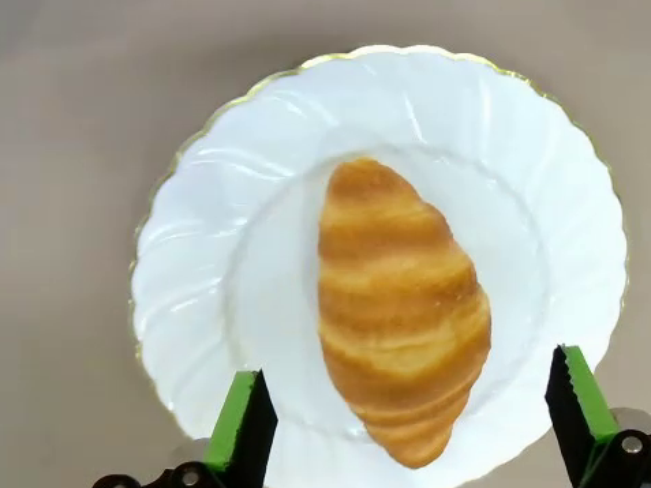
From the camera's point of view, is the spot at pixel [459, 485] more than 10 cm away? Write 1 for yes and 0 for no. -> 1
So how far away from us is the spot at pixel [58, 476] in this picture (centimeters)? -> 24.9 cm.
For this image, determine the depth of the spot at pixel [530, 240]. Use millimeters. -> 204 mm.
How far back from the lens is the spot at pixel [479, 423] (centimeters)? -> 23.6 cm.
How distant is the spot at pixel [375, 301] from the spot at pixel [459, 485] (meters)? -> 0.173 m.
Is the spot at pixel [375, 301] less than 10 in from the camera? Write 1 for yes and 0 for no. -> 1
